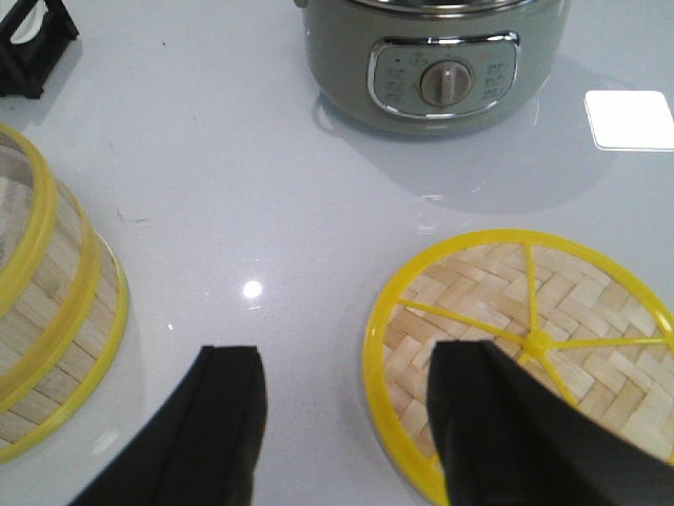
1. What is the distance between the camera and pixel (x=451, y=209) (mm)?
~455 millimetres
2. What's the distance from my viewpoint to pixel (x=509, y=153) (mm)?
~488 millimetres
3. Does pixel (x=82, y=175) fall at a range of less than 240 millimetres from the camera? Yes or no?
no
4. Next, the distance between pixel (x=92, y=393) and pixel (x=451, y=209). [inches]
~12.6 inches
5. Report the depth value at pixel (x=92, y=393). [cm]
~37.7 centimetres
